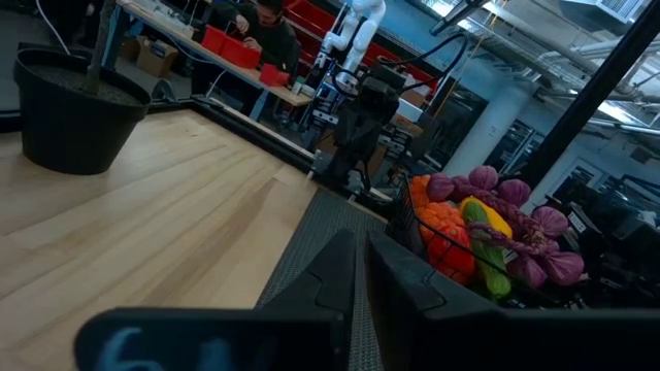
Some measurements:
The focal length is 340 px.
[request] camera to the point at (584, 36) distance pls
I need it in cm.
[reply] About 387.5 centimetres.
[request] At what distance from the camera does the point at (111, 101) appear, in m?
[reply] 0.333 metres from the camera.
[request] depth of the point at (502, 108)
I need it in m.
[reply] 4.486 metres or so.
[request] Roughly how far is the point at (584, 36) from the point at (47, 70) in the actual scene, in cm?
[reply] The distance is about 507.9 centimetres.
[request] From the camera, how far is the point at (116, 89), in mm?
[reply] Depth: 395 millimetres.
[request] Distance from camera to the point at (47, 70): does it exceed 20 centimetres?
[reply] Yep.
